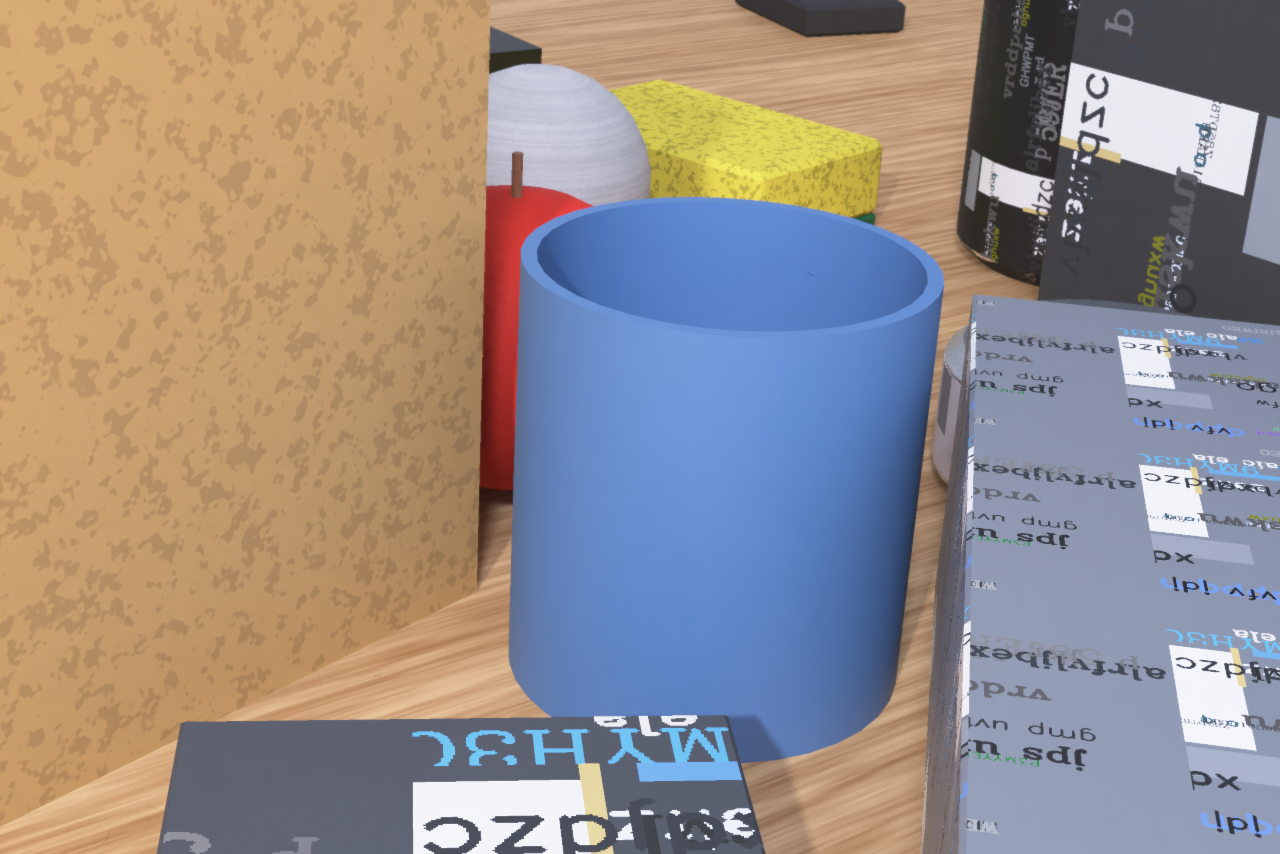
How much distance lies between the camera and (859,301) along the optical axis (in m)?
0.40

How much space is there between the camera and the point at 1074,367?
1.233ft

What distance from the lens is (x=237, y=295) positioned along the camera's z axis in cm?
34.9

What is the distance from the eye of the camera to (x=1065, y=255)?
1.841 feet

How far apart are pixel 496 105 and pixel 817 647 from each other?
24.8 cm

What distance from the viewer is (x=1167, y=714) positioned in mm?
263

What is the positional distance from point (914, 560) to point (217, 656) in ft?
0.53

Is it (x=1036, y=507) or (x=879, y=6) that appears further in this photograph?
(x=879, y=6)

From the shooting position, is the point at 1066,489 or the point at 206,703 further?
the point at 206,703

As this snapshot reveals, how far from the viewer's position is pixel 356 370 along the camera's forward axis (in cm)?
37.8

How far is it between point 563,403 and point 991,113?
0.30 metres

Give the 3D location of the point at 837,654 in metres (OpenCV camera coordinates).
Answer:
(0.037, 0.042, 0.371)

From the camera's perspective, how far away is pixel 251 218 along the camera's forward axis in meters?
0.35

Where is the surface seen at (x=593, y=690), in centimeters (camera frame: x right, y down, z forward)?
(-0.9, 4.9, 37.3)

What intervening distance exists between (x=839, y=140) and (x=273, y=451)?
33.3 centimetres

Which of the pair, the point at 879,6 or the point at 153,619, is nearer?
the point at 153,619

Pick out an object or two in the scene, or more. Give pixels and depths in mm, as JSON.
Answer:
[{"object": "mug", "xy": [718, 465], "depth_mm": 347}]

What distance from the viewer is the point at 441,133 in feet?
1.24
